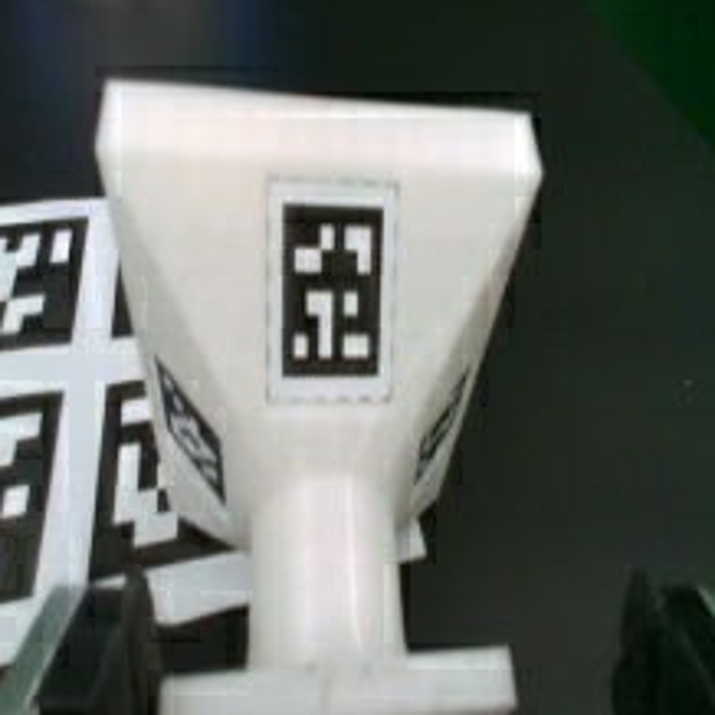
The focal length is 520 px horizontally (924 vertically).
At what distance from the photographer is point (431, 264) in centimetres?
10.7

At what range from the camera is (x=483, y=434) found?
0.613ft

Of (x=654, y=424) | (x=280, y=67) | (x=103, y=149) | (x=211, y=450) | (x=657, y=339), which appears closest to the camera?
(x=103, y=149)

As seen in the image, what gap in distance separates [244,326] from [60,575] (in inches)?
3.17

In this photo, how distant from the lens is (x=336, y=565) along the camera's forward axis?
4.20 inches

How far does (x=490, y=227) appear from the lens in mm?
107

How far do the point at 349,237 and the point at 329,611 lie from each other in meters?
0.042

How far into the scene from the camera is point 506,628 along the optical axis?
151 mm

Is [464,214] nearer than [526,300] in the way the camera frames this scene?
Yes

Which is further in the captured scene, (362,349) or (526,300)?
(526,300)

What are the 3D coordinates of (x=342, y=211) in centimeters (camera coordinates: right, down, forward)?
(-0.3, -1.6, 10.3)

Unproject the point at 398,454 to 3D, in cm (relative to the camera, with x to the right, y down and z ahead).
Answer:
(0.9, 1.2, 11.5)

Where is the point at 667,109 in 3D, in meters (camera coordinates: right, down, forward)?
(0.207, -0.093, 0.345)

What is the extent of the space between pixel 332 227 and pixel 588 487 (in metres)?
0.122

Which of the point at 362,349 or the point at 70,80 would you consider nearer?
the point at 362,349

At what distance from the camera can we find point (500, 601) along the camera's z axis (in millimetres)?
155

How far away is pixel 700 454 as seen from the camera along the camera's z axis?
0.635 ft

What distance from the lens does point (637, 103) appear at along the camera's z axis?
1.127ft

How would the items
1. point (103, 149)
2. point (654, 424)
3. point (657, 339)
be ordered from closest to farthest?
point (103, 149) → point (654, 424) → point (657, 339)

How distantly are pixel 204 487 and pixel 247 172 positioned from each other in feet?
0.178

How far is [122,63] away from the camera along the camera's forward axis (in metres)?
0.293

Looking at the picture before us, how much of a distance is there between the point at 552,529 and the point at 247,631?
98 mm
